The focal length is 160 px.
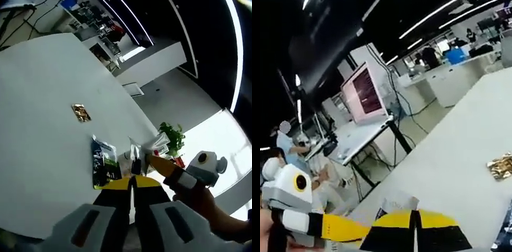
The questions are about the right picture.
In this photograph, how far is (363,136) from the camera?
634 mm

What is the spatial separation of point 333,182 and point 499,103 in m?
1.605

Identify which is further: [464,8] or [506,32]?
[464,8]

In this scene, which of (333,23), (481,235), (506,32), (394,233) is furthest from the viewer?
(506,32)

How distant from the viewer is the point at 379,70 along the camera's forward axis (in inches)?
162.61

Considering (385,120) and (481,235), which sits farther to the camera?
(385,120)

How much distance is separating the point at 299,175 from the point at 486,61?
2991 millimetres

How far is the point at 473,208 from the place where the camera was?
0.231 metres

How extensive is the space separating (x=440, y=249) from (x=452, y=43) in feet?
19.079

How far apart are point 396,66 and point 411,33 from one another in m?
1.278

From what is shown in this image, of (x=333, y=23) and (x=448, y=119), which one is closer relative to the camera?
(x=333, y=23)

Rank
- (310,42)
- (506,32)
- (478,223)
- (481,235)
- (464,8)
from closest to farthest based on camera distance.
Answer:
1. (481,235)
2. (478,223)
3. (310,42)
4. (506,32)
5. (464,8)

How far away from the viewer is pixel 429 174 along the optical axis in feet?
1.332

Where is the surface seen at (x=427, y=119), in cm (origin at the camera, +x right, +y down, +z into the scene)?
(79.7, -13.2, 310.8)

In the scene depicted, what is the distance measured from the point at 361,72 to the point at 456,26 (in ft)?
18.492

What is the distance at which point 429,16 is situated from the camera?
4.192 m

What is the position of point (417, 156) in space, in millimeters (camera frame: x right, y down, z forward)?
(103, 102, 531)

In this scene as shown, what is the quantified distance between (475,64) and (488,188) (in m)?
2.695

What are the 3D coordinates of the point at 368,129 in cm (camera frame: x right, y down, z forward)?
(-7.2, 1.4, 67.7)

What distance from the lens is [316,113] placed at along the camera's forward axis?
1.352 m

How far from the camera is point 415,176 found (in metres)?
0.436

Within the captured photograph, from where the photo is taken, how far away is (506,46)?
1.419 m

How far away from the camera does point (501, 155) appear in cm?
29.0
